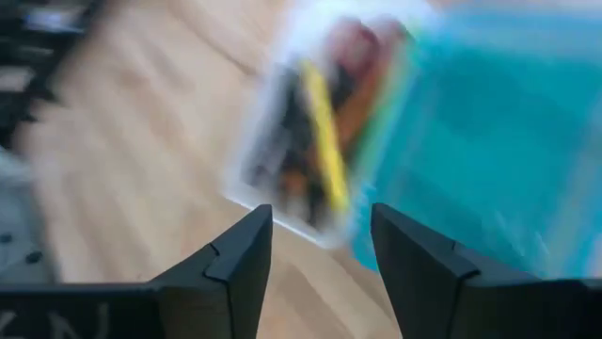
Ranking pixel 185,79 and pixel 447,77 by depth, the farther comes out as pixel 185,79.
The camera is separated from pixel 96,45 by 0.491 meters.
Checking pixel 467,212 against pixel 144,155, the one with less depth is pixel 467,212.
Relative to the camera, pixel 496,32 sits at a depth of 0.245 meters.
Pixel 557,93 appears at a camera distance of 0.218 meters.
